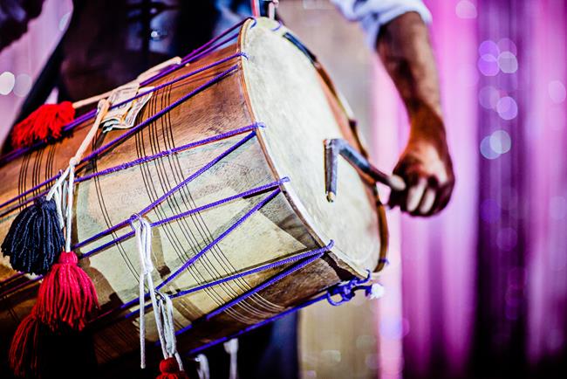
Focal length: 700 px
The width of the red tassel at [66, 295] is 6.8 cm.
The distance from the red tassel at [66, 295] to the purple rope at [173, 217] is 15.1 cm.
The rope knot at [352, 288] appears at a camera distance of 91.9 cm.
